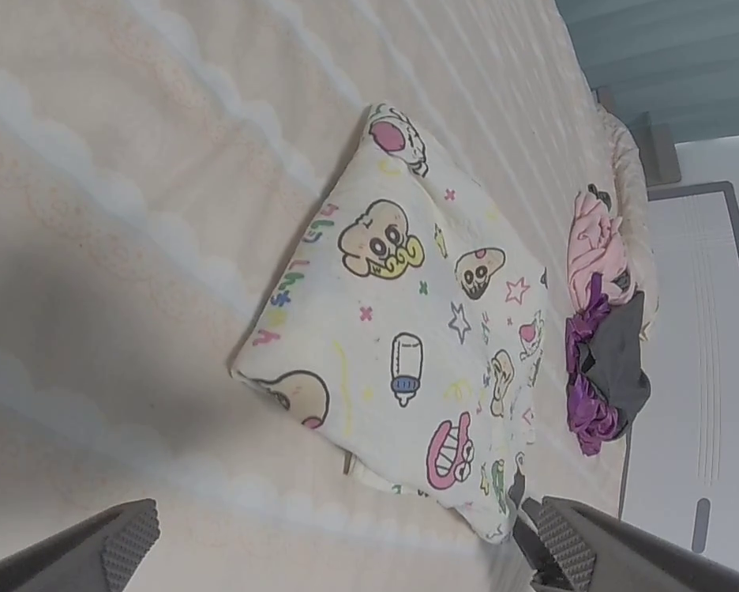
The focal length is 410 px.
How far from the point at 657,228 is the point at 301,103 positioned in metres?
1.684

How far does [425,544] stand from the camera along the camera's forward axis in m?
0.272

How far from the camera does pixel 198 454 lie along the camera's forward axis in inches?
5.92

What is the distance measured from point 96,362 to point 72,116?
0.090 m

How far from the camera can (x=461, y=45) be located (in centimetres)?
38.9

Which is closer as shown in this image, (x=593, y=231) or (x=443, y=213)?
(x=443, y=213)

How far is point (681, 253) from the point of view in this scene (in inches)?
51.57

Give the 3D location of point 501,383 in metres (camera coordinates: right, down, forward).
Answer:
(0.097, 0.063, 0.288)

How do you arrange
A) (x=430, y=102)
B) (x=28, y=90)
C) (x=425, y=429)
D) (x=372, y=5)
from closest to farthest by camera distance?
1. (x=28, y=90)
2. (x=425, y=429)
3. (x=372, y=5)
4. (x=430, y=102)

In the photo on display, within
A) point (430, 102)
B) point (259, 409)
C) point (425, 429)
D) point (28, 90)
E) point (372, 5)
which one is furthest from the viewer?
point (430, 102)

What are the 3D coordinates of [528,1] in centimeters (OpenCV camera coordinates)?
(32.5, -59.0, 69.3)

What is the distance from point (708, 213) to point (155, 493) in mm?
1872

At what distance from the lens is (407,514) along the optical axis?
0.838ft

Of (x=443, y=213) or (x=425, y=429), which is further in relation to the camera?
(x=443, y=213)

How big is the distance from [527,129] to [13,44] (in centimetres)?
56.6

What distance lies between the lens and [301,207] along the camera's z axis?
20.5cm

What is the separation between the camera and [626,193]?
1138 millimetres

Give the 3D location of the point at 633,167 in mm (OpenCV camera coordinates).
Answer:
(885, -429, 1209)

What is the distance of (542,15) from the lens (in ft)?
2.547

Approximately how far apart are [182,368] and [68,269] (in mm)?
57

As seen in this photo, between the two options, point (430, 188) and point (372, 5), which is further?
point (372, 5)

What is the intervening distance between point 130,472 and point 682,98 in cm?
211.1

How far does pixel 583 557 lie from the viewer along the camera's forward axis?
0.073 meters
